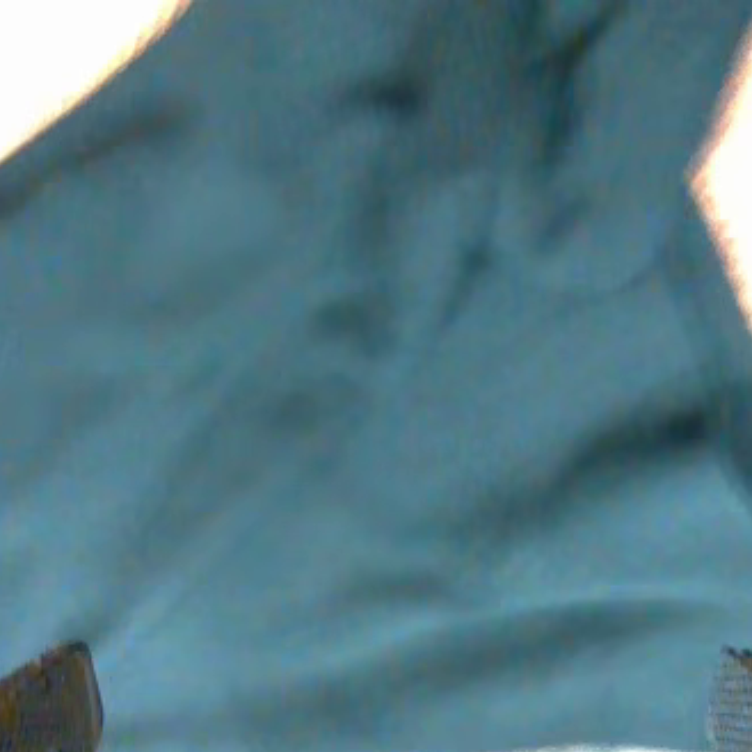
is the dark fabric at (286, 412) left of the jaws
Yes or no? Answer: yes
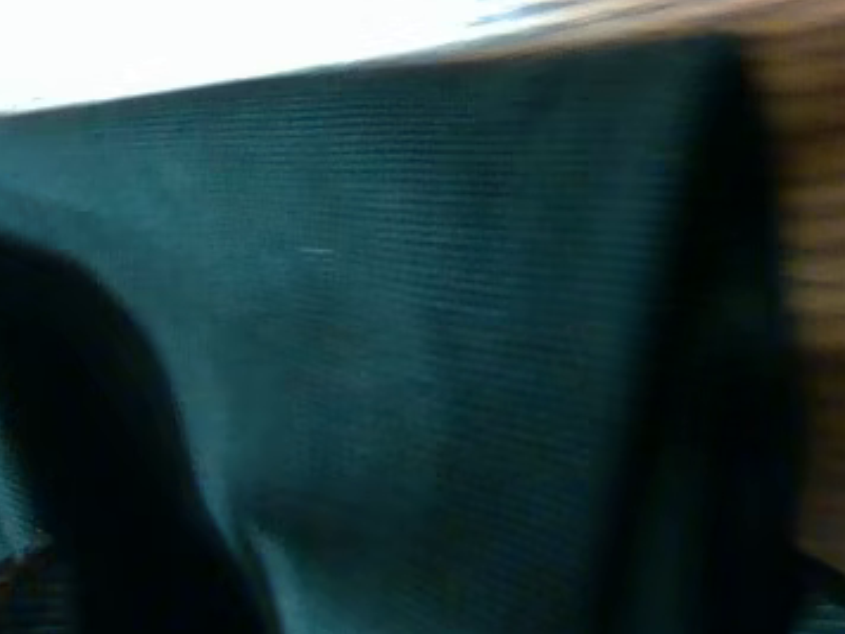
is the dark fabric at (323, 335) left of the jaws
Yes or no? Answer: yes
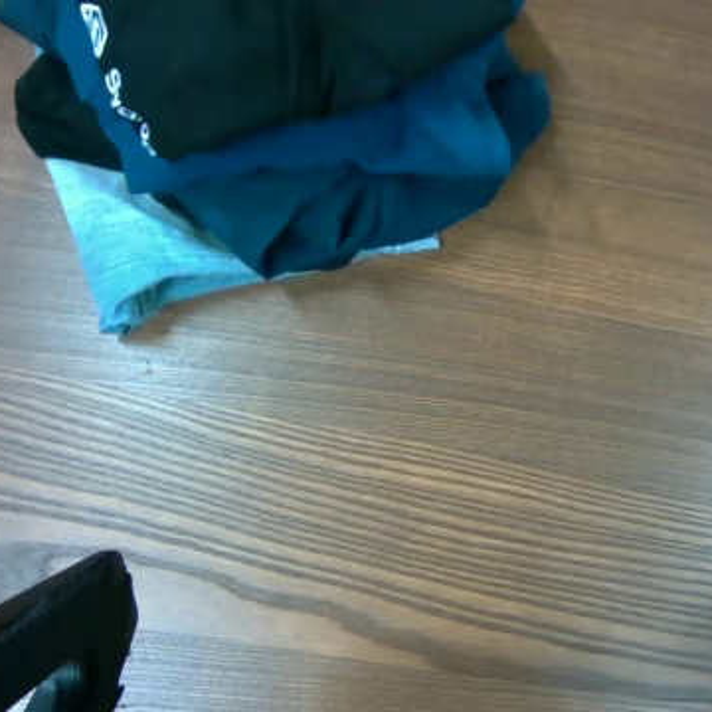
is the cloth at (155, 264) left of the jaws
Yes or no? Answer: yes
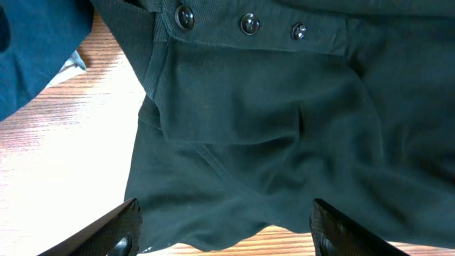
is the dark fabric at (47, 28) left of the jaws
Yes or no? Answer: yes
